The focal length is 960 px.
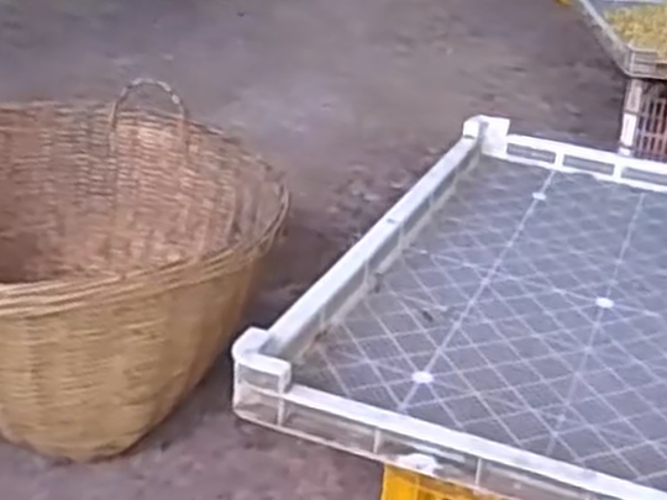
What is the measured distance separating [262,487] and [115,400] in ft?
0.73

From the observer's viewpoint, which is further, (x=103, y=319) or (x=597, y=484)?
(x=103, y=319)

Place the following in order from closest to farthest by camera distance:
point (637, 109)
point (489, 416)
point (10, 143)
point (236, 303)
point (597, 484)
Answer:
point (597, 484) → point (489, 416) → point (236, 303) → point (10, 143) → point (637, 109)

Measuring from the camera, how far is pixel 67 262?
63.08 inches

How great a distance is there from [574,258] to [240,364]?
51.4cm

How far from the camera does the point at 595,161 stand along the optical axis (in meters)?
1.41

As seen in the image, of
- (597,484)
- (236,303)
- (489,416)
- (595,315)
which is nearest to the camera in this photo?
(597,484)

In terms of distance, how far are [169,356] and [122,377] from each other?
5.7cm

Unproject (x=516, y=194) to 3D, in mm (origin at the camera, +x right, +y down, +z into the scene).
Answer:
(263, -79, 1353)

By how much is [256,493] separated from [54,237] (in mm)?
580

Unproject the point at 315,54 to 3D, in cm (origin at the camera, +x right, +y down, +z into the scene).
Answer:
(-5.3, -57.2, 279.5)

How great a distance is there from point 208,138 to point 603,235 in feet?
2.08

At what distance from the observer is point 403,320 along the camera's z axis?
104.8 cm

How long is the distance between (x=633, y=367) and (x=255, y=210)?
0.64 metres

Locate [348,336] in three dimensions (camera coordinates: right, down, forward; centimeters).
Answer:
(1.7, 8.9, 100.7)

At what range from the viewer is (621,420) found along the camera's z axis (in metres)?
0.92

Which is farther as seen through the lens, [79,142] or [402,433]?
[79,142]

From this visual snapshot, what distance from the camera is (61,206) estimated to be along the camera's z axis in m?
1.58

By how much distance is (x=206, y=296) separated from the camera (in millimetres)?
1187

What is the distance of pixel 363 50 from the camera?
284.0 cm

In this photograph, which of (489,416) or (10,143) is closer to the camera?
(489,416)

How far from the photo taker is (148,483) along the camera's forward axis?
1.27m

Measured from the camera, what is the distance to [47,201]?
62.02 inches
